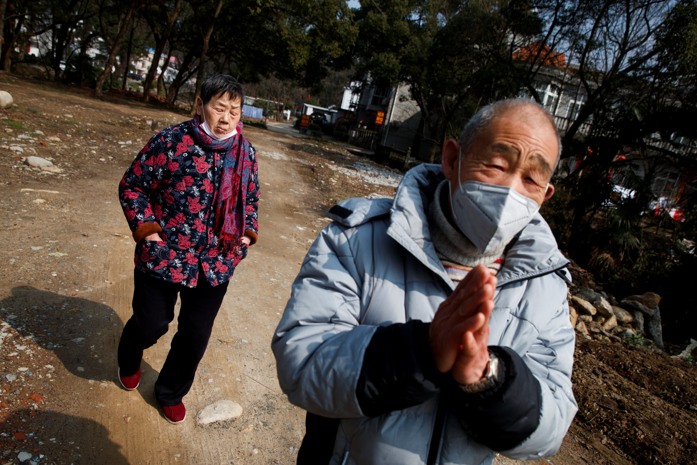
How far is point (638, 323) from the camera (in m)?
6.125
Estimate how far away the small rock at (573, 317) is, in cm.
515.6
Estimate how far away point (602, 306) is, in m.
5.805
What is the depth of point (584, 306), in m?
5.703
